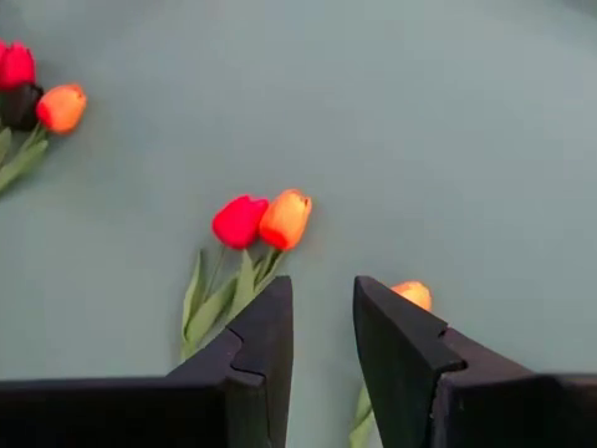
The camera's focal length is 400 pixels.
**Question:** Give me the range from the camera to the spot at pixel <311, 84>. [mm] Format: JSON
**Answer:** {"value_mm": 340}

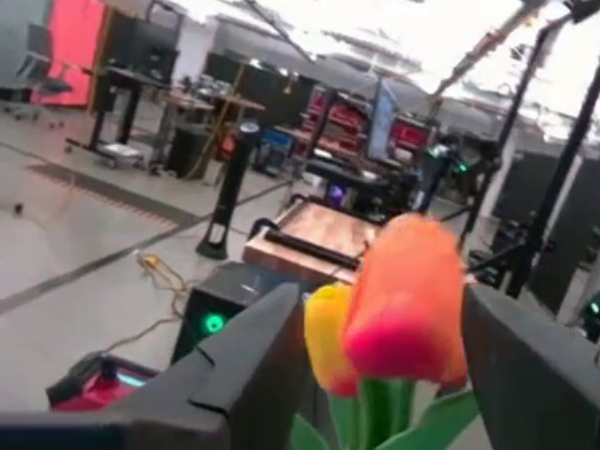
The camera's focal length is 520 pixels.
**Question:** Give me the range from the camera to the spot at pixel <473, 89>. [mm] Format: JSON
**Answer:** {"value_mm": 4759}

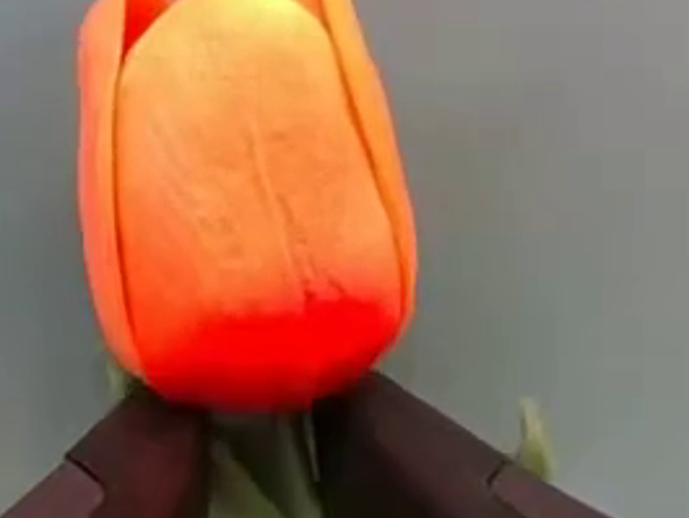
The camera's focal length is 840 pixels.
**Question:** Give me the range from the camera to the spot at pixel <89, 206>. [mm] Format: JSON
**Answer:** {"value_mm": 77}

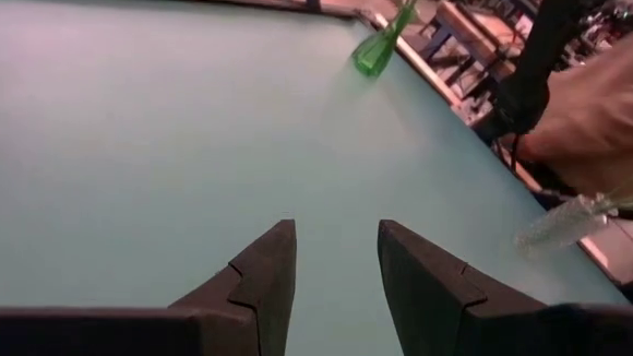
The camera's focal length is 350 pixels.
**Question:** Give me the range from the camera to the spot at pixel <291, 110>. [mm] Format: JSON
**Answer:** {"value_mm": 449}

